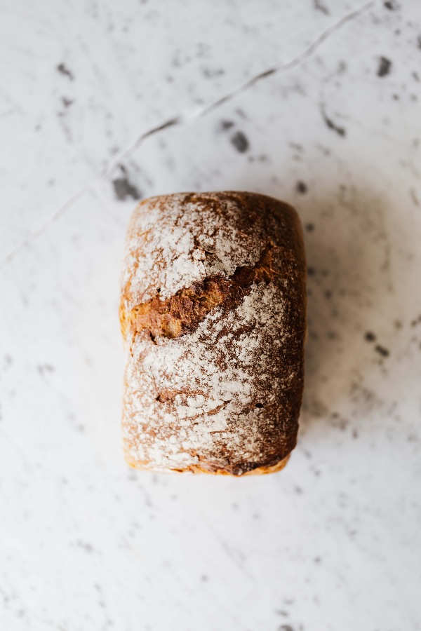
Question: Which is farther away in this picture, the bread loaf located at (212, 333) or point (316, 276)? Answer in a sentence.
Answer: It's point (316, 276).

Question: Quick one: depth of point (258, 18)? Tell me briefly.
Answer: 56.9 cm, roughly.

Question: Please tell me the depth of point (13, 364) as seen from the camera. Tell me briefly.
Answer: Approximately 59.2 cm.

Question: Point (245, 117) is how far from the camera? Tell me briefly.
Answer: Somewhere near 57.2 cm.

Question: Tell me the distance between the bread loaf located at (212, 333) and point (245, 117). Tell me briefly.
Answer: 22.6 cm or so.

